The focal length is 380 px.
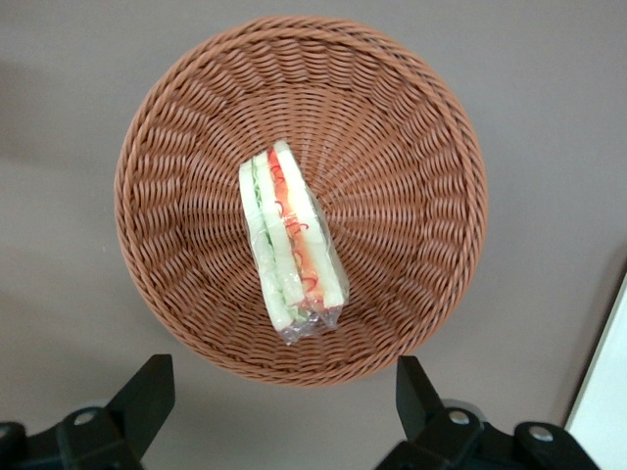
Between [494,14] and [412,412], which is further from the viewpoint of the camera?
[494,14]

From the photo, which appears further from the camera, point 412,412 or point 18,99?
point 18,99

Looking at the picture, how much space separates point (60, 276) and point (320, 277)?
0.281 meters

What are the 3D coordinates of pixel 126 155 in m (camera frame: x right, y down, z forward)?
(-0.145, -0.065, 0.290)

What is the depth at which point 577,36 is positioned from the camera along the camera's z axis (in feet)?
1.051

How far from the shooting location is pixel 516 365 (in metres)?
0.379

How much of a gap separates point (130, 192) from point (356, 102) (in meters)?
0.197

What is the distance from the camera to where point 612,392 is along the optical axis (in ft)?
1.255

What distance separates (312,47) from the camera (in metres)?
0.281

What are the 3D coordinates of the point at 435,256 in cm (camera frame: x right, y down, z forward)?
(10.2, 1.4, 32.5)

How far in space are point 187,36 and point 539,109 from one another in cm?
31.3

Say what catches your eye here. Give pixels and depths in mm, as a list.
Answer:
- basket (411, 148): 327 mm

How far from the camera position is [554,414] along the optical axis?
38.9 centimetres

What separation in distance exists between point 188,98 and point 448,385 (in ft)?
1.178

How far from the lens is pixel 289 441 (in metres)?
0.399

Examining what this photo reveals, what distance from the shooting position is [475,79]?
1.076 feet

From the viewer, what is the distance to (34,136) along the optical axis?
34.1cm

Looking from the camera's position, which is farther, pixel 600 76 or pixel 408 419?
pixel 600 76
